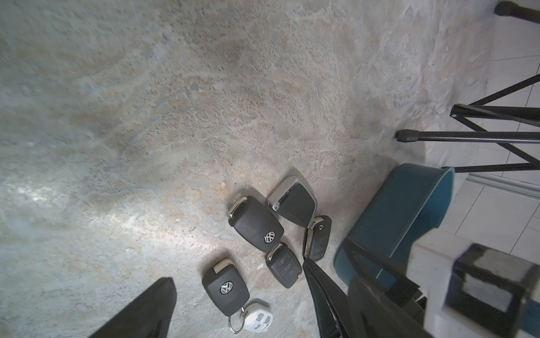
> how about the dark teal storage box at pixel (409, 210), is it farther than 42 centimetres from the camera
Nope
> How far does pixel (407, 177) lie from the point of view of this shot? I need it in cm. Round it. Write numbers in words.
Twenty-nine centimetres
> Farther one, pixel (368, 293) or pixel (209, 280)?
Pixel (209, 280)
